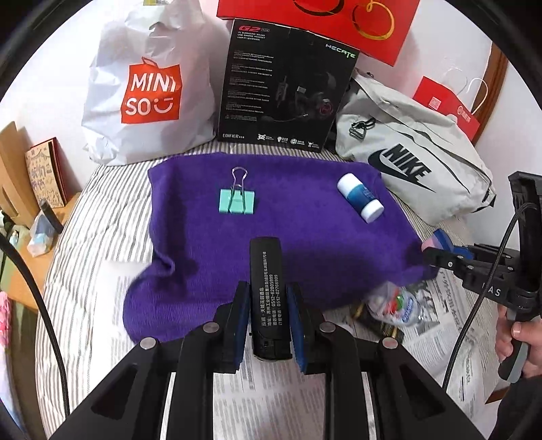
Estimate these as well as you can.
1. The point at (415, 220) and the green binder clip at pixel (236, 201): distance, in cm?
The distance is about 33.9 centimeters.
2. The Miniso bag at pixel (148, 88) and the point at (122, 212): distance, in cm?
The distance is about 16.5 centimeters.
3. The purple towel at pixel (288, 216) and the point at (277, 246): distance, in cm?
The distance is about 13.3 centimeters.
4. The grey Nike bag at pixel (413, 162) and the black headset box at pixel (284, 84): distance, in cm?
The distance is about 26.5 centimeters.
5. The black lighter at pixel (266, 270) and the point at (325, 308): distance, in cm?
The distance is about 10.8 centimeters.
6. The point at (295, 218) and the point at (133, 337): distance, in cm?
The distance is about 22.4 centimeters.
